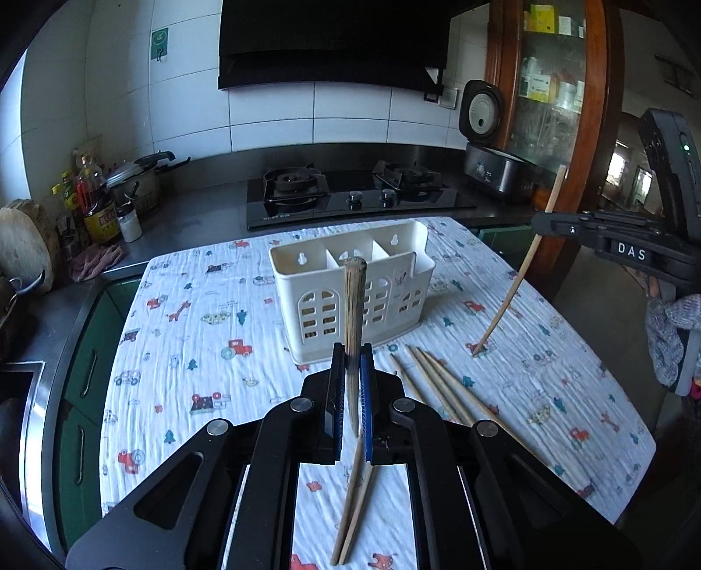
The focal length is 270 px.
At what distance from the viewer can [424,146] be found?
1.118 metres

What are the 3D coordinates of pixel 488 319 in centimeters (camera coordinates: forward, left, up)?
(41.0, -22.5, -6.0)

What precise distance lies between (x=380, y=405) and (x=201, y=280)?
1.569 feet

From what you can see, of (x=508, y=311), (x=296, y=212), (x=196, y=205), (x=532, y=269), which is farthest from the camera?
(x=532, y=269)

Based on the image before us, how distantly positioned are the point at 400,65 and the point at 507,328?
104.1 centimetres

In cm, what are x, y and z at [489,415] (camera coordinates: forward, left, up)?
(27.5, -16.8, -16.3)

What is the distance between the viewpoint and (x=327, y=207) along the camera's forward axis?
0.752 m

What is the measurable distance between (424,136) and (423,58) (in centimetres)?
39.4

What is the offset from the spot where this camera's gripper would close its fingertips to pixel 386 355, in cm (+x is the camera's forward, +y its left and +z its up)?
(22.0, -4.4, -6.2)

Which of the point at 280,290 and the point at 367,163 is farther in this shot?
the point at 367,163

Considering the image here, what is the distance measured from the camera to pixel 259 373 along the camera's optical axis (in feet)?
1.041

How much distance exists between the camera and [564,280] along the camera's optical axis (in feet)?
3.716

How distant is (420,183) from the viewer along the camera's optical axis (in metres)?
0.921

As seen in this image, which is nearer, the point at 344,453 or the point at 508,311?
the point at 344,453

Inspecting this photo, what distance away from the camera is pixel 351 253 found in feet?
1.086

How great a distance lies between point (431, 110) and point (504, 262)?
886mm

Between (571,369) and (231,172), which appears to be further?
(231,172)

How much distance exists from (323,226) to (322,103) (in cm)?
60.5

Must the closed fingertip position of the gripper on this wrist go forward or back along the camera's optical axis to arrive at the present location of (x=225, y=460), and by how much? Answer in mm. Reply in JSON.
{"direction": "back", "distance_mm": 80}

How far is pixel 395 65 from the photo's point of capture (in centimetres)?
81.2

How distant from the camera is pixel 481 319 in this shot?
0.409 metres

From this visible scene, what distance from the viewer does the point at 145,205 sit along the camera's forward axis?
702mm

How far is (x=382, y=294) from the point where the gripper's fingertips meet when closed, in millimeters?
180

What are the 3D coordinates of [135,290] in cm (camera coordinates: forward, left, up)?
(54.1, 57.6, -2.0)

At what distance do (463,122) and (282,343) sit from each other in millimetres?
1112

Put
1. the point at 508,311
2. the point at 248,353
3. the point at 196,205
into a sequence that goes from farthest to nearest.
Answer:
the point at 196,205 → the point at 508,311 → the point at 248,353

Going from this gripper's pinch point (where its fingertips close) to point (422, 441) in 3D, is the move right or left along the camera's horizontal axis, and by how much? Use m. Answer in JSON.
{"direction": "right", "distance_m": 0.017}
